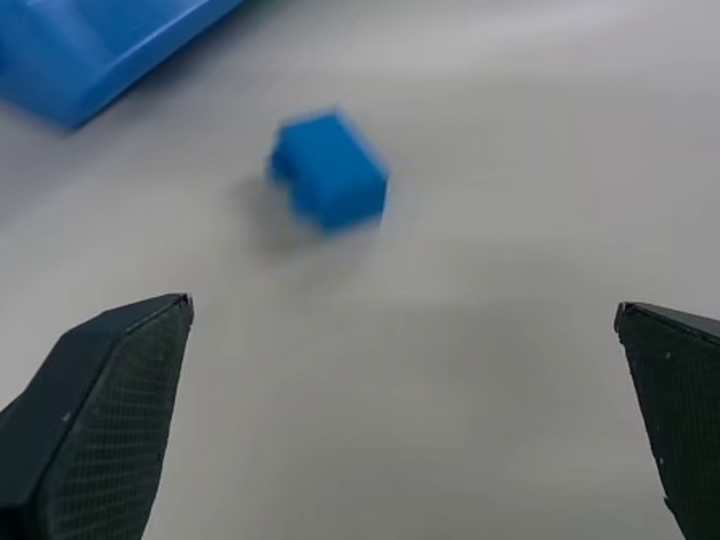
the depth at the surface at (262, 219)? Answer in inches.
7.0 in
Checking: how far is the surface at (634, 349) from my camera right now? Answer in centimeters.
9.6 cm
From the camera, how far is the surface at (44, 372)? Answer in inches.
2.7 in
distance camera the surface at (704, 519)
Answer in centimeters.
7.5 cm
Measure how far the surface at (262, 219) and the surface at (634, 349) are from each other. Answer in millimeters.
111 mm
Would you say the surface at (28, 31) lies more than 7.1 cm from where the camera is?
Yep
